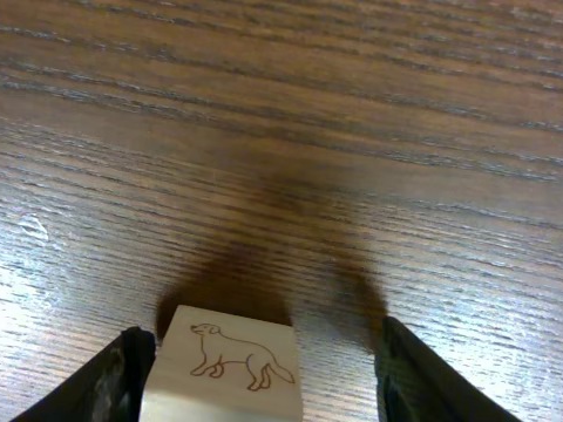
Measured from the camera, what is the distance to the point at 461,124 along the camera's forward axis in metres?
0.085

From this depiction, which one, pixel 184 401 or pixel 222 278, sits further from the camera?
pixel 222 278

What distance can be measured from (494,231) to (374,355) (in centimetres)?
4.3

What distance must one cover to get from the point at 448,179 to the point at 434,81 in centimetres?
2.2

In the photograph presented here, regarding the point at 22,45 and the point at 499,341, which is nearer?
the point at 22,45

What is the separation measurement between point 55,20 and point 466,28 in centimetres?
8.5

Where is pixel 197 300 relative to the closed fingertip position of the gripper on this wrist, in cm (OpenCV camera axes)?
(-1.3, -1.1, 0.2)

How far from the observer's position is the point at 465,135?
3.36 inches

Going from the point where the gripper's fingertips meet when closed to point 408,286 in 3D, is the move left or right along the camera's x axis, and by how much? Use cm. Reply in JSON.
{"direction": "right", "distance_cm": 4.0}

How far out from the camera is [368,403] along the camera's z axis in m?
0.107

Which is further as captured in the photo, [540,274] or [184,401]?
[540,274]

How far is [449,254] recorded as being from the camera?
94mm

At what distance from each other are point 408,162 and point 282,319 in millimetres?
49

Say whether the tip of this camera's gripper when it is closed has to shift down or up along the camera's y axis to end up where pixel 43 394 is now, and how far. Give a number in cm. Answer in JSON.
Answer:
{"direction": "down", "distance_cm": 2.0}

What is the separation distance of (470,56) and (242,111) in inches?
1.90

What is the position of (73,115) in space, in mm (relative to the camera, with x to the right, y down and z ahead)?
(-47, -22, 82)

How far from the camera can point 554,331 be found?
10.1cm

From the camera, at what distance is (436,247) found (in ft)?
0.306

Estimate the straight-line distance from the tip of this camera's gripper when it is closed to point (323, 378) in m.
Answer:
0.025

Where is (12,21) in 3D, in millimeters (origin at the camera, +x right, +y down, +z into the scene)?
(-57, -40, 76)

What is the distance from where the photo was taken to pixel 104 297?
96mm

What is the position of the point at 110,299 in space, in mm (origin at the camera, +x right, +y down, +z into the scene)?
(-45, 23, 96)

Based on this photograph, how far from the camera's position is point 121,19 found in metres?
0.077

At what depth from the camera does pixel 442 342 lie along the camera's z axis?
101 millimetres
